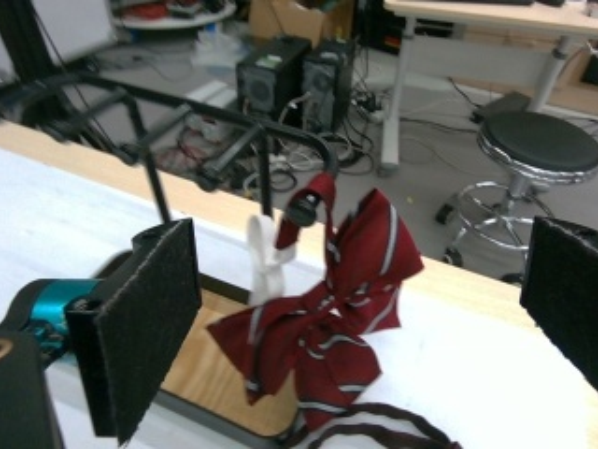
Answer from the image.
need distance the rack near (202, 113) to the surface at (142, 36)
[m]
2.831 m
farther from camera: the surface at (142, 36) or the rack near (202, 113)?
the surface at (142, 36)
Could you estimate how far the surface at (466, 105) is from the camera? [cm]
211.3 cm
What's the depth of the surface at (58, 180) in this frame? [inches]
18.8 in
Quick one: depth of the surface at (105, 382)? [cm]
6.6 cm
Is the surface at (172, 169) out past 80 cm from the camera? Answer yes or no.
yes
